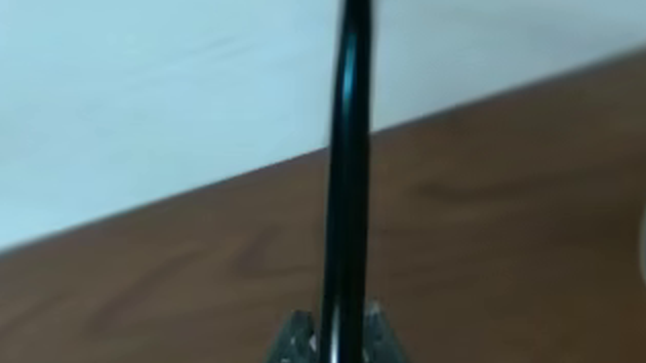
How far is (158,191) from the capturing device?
61.3cm

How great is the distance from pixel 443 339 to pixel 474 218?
103 millimetres

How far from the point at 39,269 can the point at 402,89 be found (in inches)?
14.49

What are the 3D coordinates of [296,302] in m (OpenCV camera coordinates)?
(-0.021, 0.096, 0.538)

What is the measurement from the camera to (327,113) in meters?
0.575

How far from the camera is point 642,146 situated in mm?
542

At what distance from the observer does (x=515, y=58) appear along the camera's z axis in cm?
56.9

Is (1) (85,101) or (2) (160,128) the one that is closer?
(1) (85,101)

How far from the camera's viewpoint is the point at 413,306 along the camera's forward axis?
51.4 centimetres

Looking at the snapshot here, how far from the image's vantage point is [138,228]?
614 millimetres

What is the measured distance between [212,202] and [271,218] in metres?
0.063

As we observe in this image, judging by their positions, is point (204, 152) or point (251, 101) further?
point (204, 152)

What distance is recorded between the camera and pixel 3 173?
552 mm

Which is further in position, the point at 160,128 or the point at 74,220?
the point at 74,220

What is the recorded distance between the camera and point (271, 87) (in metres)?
0.537

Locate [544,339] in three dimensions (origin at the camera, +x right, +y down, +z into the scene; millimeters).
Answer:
(156, 111, 479)

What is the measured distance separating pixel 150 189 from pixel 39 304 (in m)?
0.139

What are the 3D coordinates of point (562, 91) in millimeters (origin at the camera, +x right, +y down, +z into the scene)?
(213, -81, 589)

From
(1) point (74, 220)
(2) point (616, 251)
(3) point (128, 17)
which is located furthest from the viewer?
(1) point (74, 220)

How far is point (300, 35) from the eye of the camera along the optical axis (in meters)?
0.499

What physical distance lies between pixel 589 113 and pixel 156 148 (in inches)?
14.67

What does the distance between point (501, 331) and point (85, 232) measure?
0.382 metres

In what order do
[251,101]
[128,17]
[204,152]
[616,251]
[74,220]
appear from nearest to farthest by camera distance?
[128,17], [616,251], [251,101], [204,152], [74,220]
